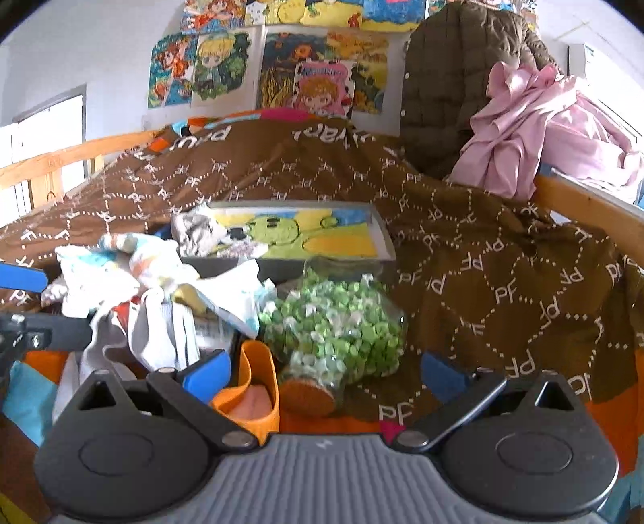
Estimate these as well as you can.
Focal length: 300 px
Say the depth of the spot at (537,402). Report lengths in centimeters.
Its depth is about 6.0 centimeters.

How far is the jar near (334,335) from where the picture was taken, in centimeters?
25.0 centimeters, roughly.

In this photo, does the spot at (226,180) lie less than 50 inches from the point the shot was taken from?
yes

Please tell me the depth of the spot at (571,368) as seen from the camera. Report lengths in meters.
I'd say 0.160 meters.

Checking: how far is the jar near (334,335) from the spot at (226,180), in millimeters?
approx 542 millimeters

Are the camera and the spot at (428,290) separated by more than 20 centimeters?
yes

